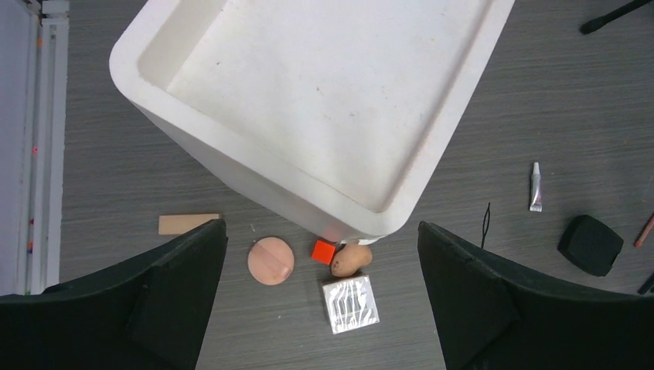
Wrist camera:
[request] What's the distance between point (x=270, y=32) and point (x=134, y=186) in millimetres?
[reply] 317 mm
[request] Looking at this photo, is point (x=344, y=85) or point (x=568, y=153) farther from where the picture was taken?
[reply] Point (x=568, y=153)
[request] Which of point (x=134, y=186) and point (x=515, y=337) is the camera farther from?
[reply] Point (x=134, y=186)
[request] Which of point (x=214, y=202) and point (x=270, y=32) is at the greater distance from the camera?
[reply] Point (x=214, y=202)
